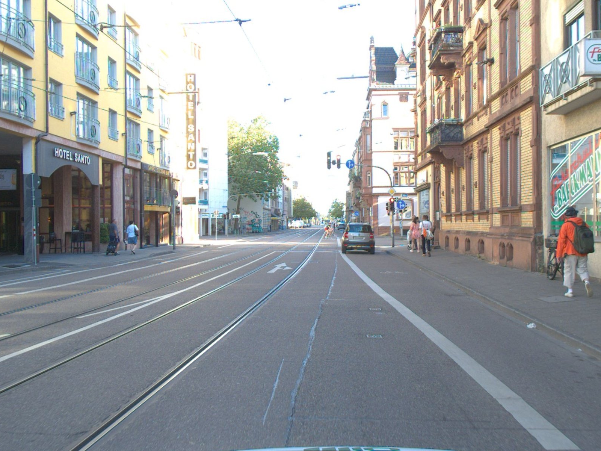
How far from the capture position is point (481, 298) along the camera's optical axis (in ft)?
42.6

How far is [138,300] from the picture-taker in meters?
14.2

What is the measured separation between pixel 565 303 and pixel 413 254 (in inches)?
615

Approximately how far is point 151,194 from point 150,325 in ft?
109

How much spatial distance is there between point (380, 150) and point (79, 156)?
4769 cm

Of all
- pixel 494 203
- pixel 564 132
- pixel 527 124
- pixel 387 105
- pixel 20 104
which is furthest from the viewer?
pixel 387 105

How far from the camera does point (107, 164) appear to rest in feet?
116

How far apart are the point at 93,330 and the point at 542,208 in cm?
1204

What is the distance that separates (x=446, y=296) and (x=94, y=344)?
766cm

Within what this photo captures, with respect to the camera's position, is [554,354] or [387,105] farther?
[387,105]

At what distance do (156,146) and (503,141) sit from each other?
93.2 feet

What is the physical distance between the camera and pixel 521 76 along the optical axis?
17.6 meters

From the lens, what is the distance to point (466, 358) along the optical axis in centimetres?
735

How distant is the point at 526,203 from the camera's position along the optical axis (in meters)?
17.4

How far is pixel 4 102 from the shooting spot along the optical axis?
2272cm

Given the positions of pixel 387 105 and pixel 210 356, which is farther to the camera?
pixel 387 105

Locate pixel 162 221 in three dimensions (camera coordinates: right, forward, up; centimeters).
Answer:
(-1042, 4617, 26)

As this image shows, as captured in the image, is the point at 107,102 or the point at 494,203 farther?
the point at 107,102

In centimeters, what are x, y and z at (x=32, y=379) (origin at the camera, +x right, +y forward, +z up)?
(-309, 711, -169)

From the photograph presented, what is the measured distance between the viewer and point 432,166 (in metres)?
33.2

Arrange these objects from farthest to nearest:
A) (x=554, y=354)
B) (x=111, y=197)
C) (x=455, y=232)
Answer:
(x=111, y=197) → (x=455, y=232) → (x=554, y=354)

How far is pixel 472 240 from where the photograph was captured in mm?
24729

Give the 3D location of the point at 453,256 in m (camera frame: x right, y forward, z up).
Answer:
(5.82, 22.96, -1.14)
